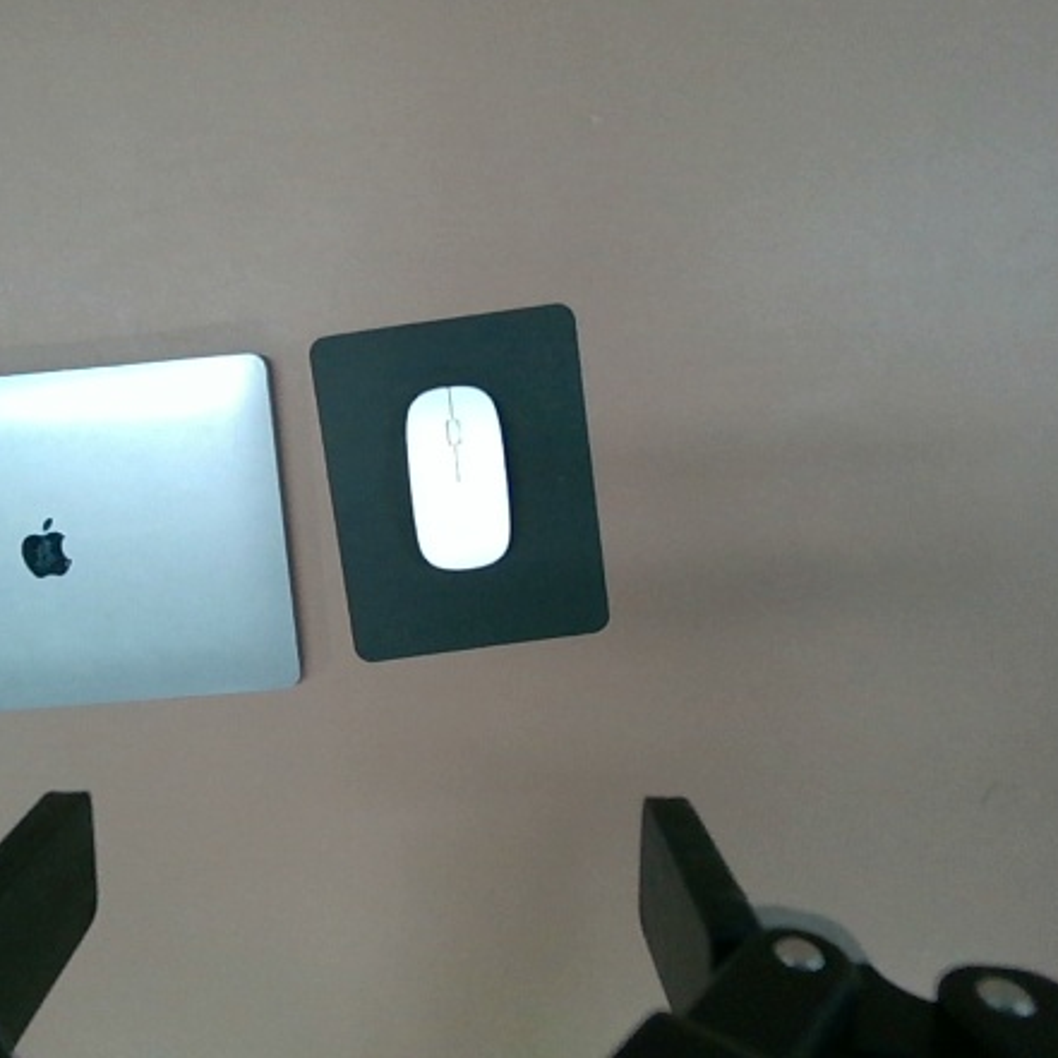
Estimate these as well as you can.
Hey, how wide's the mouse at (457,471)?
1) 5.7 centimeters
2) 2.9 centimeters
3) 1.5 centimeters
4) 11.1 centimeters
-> 1) 5.7 centimeters
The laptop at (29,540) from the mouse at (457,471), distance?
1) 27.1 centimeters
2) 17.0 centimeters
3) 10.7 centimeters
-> 1) 27.1 centimeters
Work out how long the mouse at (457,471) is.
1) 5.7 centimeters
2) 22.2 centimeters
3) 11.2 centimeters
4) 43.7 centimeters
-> 3) 11.2 centimeters
